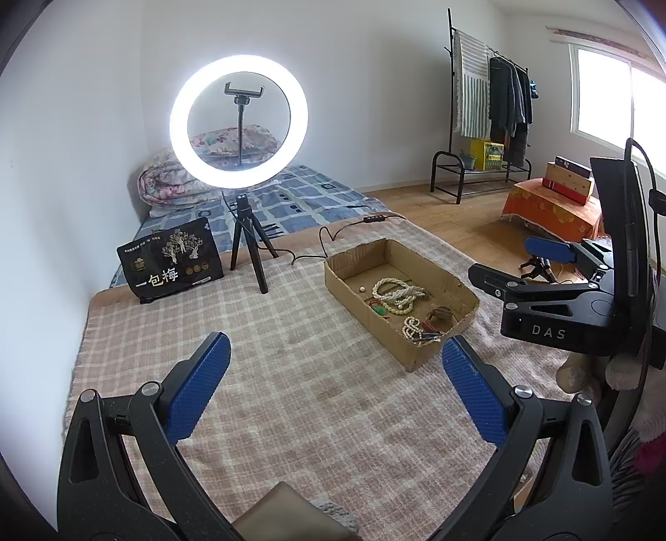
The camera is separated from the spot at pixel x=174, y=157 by 893 millimetres.
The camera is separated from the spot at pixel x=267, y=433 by 265 millimetres.
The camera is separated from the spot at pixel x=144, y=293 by 460 millimetres.
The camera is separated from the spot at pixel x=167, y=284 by 484 millimetres.
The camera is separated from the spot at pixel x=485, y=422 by 65 millimetres.
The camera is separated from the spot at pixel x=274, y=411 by 293 millimetres.
